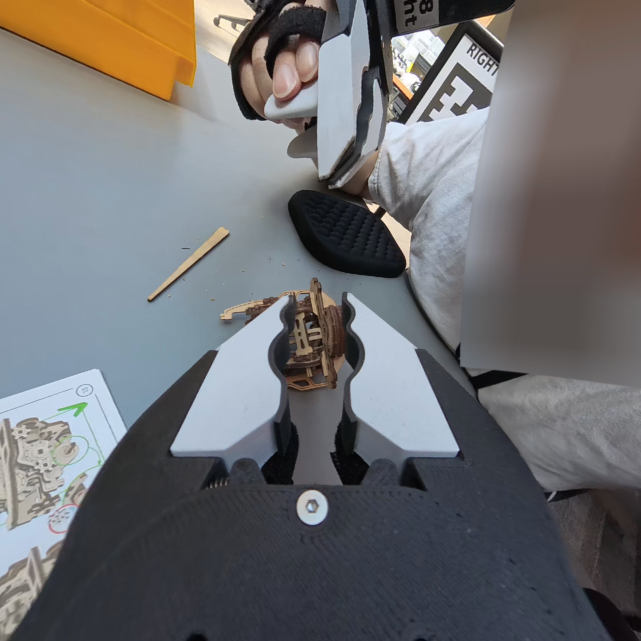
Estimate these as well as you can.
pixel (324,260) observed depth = 0.306 m
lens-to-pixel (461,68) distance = 0.675 m
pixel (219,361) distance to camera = 0.089 m
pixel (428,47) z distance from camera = 3.416 m
